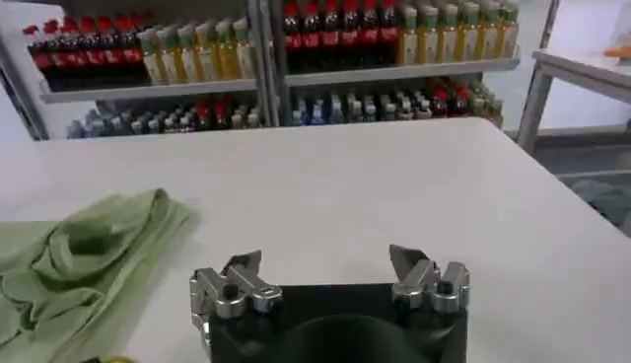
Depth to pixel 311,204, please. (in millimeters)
about 397 mm
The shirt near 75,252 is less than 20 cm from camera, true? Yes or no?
no
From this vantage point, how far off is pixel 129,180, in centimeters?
about 48.3 cm
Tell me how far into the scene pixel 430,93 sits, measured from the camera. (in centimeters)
about 137.4 cm
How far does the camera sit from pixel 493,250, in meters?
about 0.311 m
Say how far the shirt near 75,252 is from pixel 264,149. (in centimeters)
about 29.3 cm
